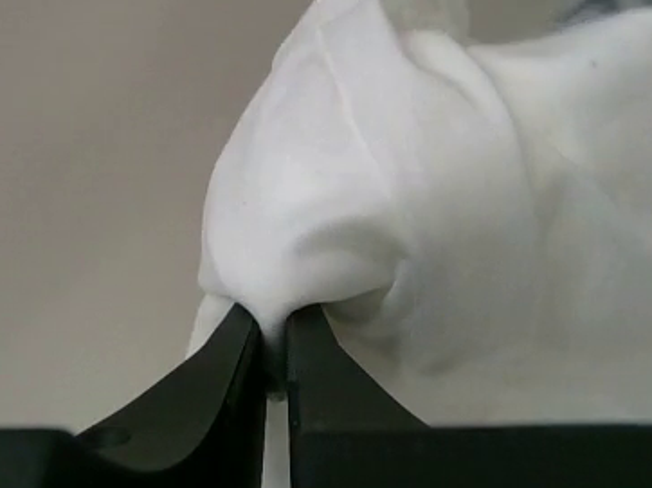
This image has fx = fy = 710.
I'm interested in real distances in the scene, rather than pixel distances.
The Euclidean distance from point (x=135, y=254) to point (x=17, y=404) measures 17.2 cm.
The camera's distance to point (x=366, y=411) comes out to 8.3 cm.
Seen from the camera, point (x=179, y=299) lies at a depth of 51.9 cm.
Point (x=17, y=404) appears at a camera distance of 54.2 cm.
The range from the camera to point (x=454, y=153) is 13.3 cm.
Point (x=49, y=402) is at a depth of 55.2 cm.
